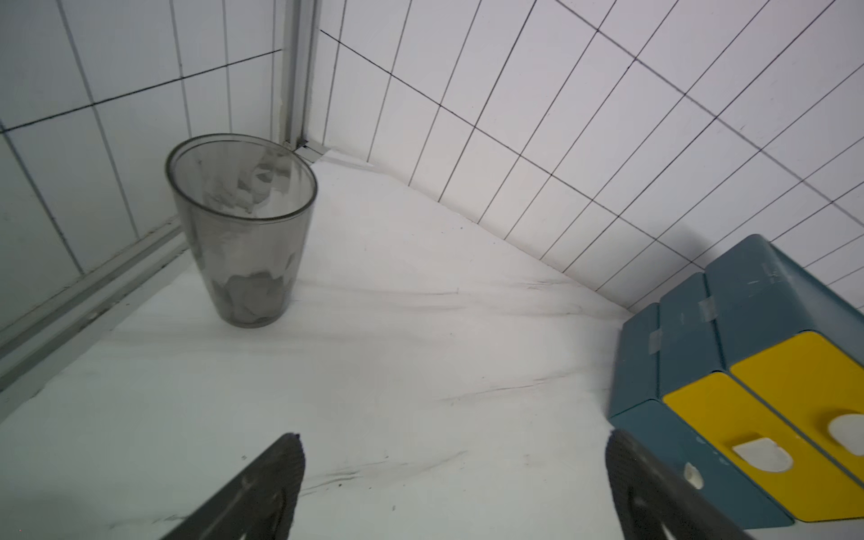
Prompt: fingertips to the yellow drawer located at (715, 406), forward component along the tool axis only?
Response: Roughly 153 mm.

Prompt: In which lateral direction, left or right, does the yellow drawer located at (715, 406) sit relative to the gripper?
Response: Should be right.

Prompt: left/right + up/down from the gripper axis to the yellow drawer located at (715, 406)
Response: The gripper should go 274 mm to the right and 164 mm down.

